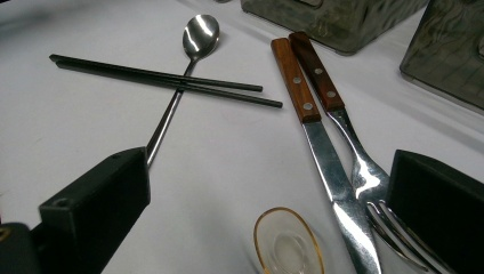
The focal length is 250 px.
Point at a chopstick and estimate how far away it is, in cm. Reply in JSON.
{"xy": [162, 77], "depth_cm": 21.2}
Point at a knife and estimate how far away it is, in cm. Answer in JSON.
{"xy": [348, 210], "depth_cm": 12.4}
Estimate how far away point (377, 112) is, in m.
0.165
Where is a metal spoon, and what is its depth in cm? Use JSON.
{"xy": [202, 31], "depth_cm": 23.4}
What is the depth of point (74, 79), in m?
0.237
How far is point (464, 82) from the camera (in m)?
0.155
